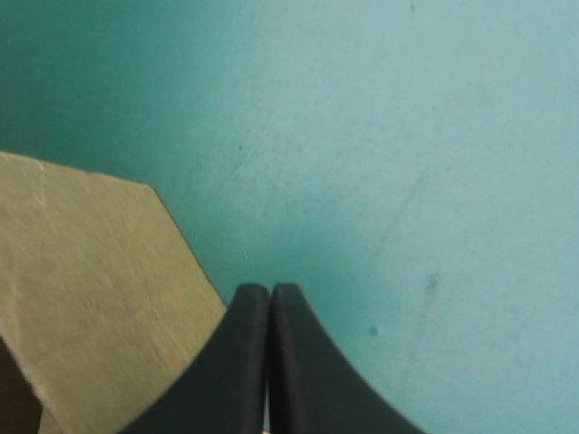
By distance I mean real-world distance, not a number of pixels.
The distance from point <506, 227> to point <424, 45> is 0.10 m.
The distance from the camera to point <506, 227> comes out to 0.29 m.
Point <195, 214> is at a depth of 0.29 m.
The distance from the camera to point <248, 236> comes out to 0.29 m.
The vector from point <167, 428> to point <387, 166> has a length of 0.24 m.
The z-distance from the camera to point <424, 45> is 0.29 m.
